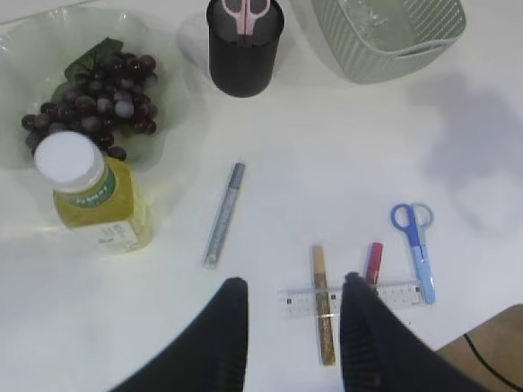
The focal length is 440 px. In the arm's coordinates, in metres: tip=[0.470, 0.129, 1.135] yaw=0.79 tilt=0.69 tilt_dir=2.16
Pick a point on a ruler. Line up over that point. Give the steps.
Ruler: at (305, 301)
Spot straight below the gripper: (232, 326)
Gap right in the picture ≈ 0.078 m
Gap up in the picture ≈ 0.027 m
Picture right, in the arm's axes = (cos(yaw), sin(yaw)) = (cos(0.79), sin(0.79)) = (0.704, 0.710)
Picture up, in the arm's axes = (-sin(yaw), cos(yaw)) = (-0.710, 0.704)
Move = gap right × picture right + gap up × picture up = 0.078 × (0.704, 0.710) + 0.027 × (-0.710, 0.704) = (0.036, 0.074) m
New position = tip + move = (0.470, 0.129) + (0.036, 0.074) = (0.506, 0.203) m
Distance to move = √(0.036² + 0.074²) = 0.082 m
Already lined up (within 0.02 m)? 0.082 ≥ 0.02, so no
